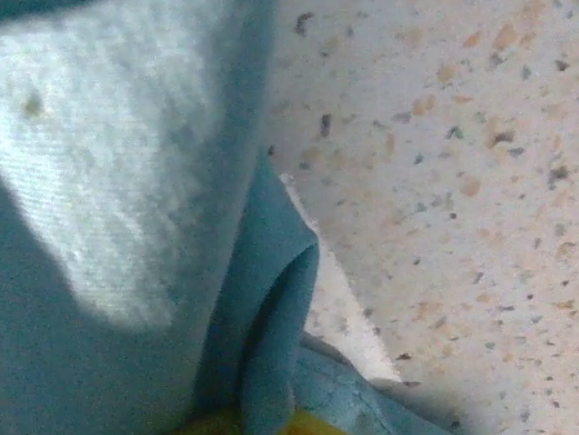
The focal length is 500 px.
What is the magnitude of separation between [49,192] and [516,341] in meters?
0.093

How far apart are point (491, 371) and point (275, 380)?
5.5 cm

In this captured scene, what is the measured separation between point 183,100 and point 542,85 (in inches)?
2.44

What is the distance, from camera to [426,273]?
0.310 ft

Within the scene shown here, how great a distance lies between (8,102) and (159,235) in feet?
0.083

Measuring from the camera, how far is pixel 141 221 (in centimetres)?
6.8

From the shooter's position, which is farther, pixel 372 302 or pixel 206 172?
pixel 372 302

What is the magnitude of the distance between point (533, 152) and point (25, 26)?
83 mm

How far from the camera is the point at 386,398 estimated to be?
10.0 cm

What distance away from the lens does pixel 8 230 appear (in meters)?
0.067

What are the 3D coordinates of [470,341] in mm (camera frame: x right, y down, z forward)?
(36, 25, 102)

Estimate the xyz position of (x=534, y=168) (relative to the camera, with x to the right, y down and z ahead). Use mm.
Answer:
(44, -9, 94)

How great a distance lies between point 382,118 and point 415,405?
5.9cm

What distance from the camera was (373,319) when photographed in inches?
3.71

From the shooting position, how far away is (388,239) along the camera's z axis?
9.0cm

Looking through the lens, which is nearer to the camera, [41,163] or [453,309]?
[41,163]

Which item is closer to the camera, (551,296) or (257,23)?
(257,23)

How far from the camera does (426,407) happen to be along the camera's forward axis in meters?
0.104

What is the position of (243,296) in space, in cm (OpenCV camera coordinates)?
(-0.7, 1.2, 7.9)

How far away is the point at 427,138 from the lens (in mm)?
87

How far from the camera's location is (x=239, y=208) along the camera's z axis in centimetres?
7.4
